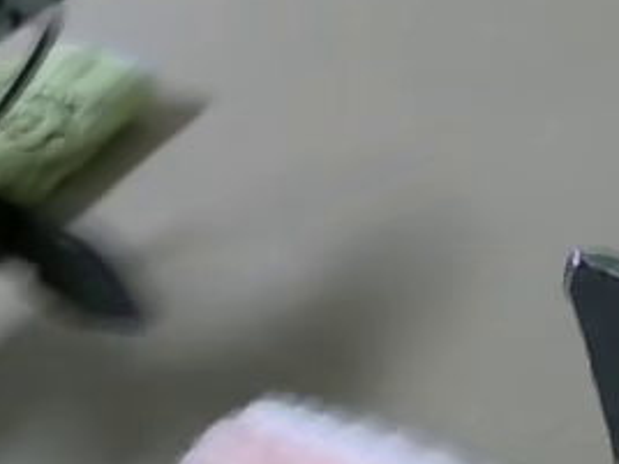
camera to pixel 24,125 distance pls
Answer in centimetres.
44.2

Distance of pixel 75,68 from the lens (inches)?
18.8

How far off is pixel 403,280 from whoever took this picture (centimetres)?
31.4

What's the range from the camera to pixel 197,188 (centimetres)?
42.1

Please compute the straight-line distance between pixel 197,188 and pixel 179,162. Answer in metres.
0.036

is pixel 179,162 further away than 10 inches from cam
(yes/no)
Yes

